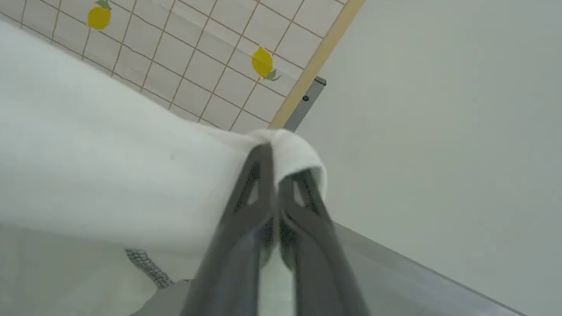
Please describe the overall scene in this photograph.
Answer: A dark gripper at the bottom centre holds a blurry white item, possibly cloth, that extends across the left side of the image. Behind it, a tiled surface with yellow fruit designs occupies the upper left, bordered by a beige strip. A plain, pale surface fills much of the right side.
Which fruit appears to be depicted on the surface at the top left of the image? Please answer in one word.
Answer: Lemon
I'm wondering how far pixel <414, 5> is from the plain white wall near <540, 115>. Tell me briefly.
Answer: Just about 12.8 inches.
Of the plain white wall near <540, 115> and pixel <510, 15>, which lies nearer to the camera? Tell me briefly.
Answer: Pixel <510, 15>, it seems.
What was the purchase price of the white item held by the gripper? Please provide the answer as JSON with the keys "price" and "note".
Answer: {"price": null, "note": "The price cannot be determined from the photograph."}
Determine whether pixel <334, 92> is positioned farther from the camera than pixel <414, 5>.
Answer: Yep.
